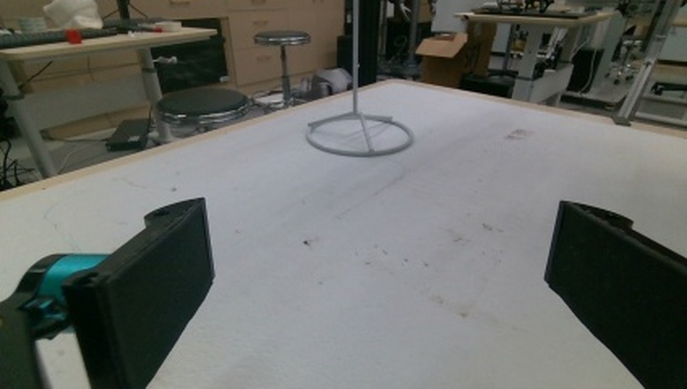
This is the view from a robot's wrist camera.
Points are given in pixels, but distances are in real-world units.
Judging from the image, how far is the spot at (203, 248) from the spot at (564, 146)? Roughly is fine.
about 48 cm
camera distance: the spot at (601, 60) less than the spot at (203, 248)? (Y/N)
N
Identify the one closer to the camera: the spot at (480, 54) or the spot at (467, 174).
the spot at (467, 174)
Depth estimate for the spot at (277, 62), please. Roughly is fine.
about 298 cm
